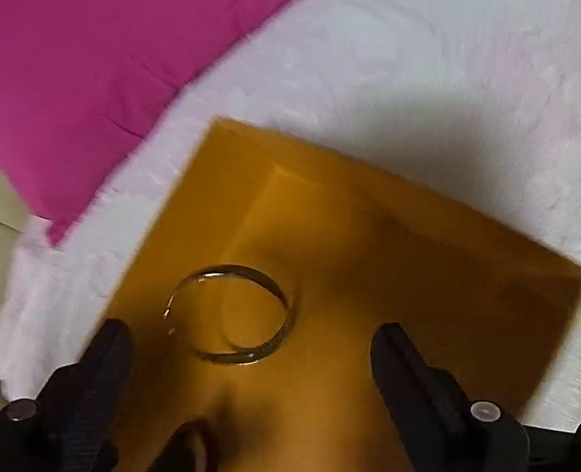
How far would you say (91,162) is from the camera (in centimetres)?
36.9

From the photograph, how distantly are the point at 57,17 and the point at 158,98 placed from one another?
0.137m

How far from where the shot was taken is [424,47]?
0.223 metres

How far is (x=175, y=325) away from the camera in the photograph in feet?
0.778

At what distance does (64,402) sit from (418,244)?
155mm

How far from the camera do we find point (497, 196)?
168mm

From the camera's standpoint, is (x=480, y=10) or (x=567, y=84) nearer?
(x=567, y=84)

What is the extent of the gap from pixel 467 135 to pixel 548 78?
5.5cm

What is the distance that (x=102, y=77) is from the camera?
33.8 cm

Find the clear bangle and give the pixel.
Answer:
(230, 314)

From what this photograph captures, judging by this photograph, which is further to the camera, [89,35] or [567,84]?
[89,35]

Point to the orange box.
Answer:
(446, 279)

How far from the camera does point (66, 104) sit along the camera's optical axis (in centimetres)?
33.4

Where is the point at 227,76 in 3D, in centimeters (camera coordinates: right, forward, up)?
(-5.1, 33.1, 13.2)

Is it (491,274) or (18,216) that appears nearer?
(491,274)

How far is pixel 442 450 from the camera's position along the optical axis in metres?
0.070

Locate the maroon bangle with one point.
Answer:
[202, 469]

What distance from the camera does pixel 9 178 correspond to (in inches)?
13.56

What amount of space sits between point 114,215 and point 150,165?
53 millimetres

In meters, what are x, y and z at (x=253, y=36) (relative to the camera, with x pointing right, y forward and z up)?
(-0.030, 0.344, 0.176)
